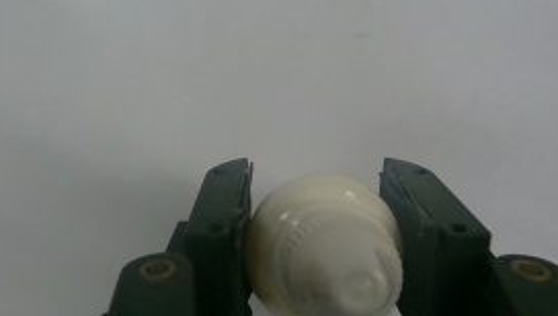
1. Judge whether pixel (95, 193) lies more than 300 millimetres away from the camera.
Nope.
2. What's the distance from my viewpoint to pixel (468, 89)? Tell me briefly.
164 millimetres, roughly.
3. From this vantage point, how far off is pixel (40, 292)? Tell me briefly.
Estimated at 152 millimetres.
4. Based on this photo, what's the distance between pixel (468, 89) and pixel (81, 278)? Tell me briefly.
Somewhere around 154 millimetres.
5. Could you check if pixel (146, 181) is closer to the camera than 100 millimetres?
Nope.
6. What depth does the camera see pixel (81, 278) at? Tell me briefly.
153 millimetres or so.
